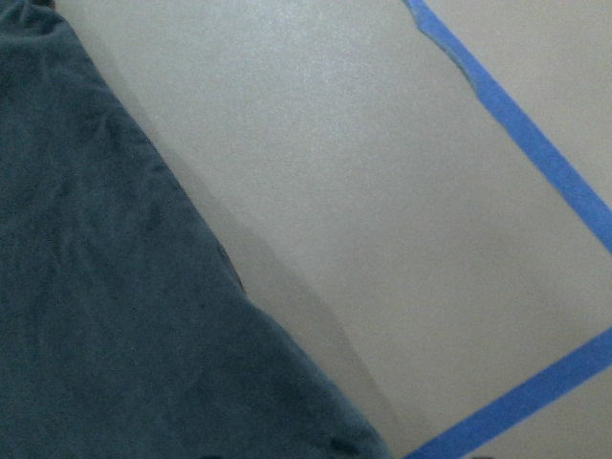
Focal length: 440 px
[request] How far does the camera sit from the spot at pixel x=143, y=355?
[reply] 18.0 centimeters
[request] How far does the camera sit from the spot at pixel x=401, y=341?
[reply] 16.6 centimeters
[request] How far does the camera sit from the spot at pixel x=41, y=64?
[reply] 21.9 centimeters
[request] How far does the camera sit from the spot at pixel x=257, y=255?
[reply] 18.6 centimeters
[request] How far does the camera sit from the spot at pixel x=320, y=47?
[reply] 19.9 centimeters
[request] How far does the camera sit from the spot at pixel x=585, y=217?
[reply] 16.1 centimeters
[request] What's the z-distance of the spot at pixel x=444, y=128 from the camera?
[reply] 17.9 centimeters
